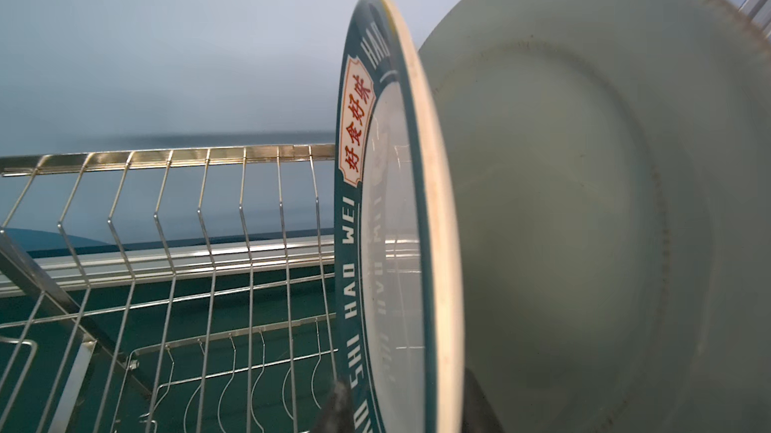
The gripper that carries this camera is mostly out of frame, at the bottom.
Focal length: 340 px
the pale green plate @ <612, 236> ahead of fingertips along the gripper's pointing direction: 0.02 m
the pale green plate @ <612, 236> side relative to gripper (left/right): Right
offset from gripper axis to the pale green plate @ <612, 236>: 0.06 m right, then 0.04 m up
